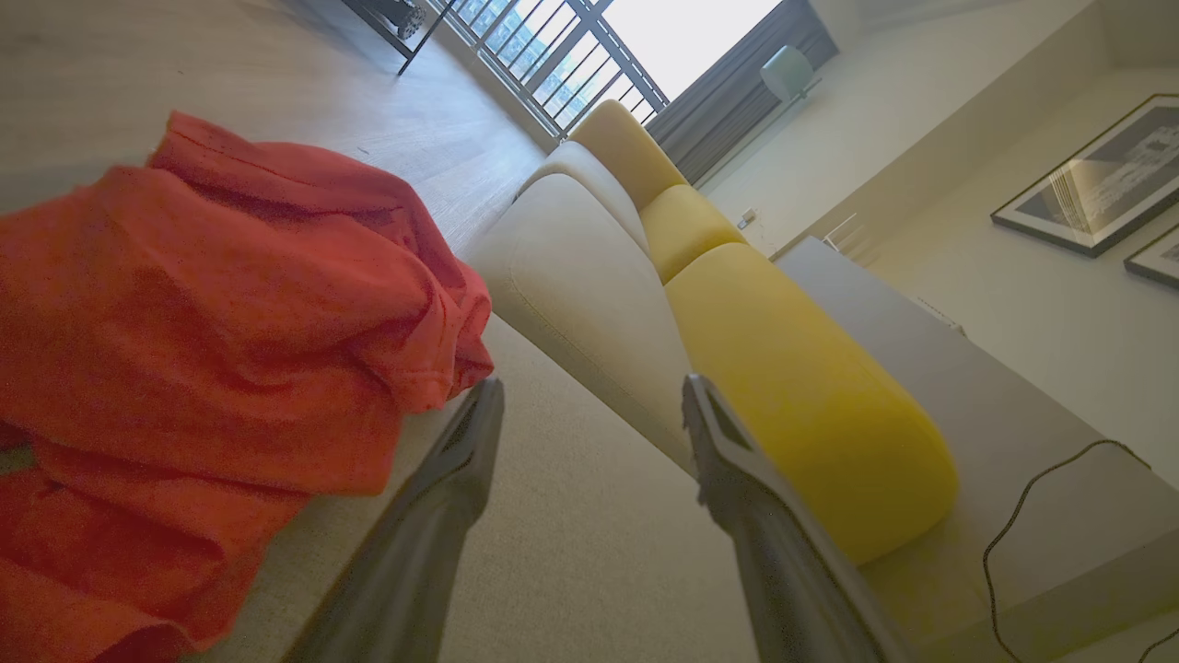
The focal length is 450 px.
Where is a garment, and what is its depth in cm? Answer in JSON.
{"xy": [203, 322], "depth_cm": 13.8}
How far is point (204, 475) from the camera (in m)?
0.149
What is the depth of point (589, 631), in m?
0.276
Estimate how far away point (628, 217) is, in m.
2.010
